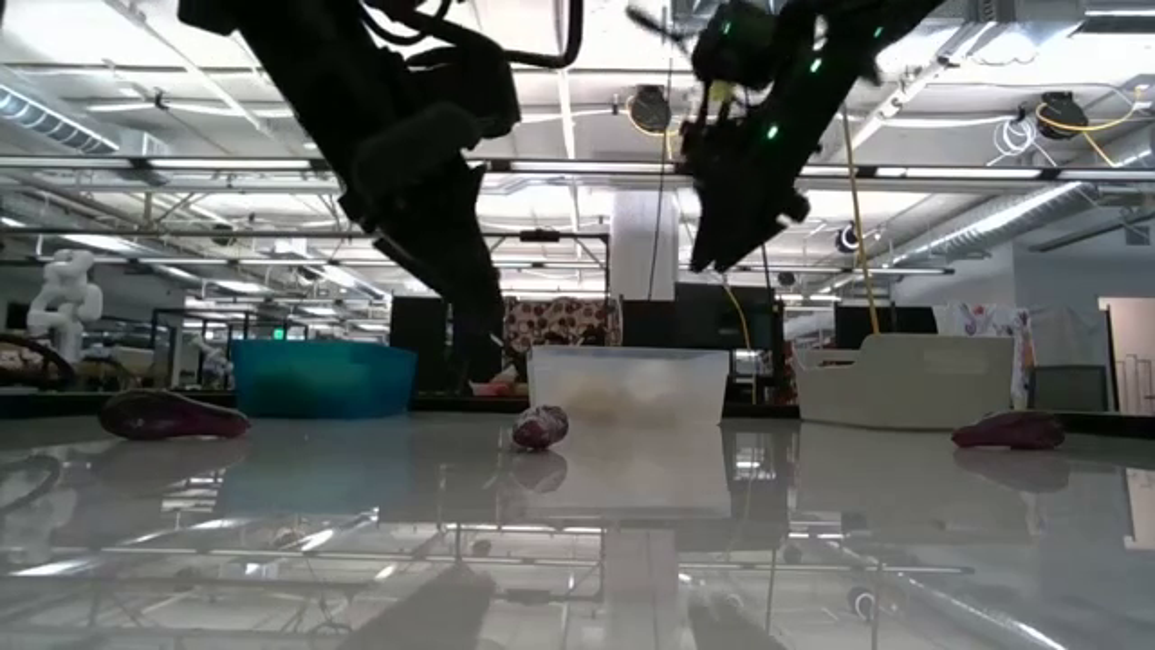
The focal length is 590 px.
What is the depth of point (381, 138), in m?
0.237
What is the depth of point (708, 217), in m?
0.516
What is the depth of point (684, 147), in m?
0.543
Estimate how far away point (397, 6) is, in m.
0.297
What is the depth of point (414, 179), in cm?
24.2
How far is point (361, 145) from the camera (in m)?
0.234
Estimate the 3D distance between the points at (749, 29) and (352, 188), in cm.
39.6
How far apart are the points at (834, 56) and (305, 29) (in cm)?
38.5
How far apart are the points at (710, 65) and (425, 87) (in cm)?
30.9
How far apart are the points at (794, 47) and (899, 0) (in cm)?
7.8
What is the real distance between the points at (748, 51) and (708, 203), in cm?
12.8
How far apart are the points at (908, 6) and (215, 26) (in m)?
0.481
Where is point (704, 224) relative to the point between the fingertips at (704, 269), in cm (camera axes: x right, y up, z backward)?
-1.0, 3.6, 4.5
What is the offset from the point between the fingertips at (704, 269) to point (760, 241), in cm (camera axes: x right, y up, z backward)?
5.3, 2.7, 0.3
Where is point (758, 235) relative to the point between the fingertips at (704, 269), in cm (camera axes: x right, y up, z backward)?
5.1, 3.3, 0.2
